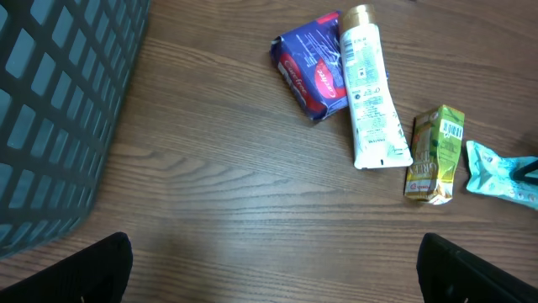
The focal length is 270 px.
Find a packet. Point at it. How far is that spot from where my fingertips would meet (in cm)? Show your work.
Where the fingertips would meet: at (267, 248), depth ≈ 9.5 cm
Packet: at (438, 135), depth ≈ 37.4 cm
Ahead = object depth − fingertip depth = 37.4 − 9.5 = 27.9 cm
Right of the fingertips ≈ 23.3 cm
Down from the fingertips ≈ -5.6 cm
Total distance = √(ahead² + right² + down²) = √(27.9² + 23.3² + (-5.6)²) = 36.8 cm
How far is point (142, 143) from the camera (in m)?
0.356
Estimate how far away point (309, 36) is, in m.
0.370
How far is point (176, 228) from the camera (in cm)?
33.9
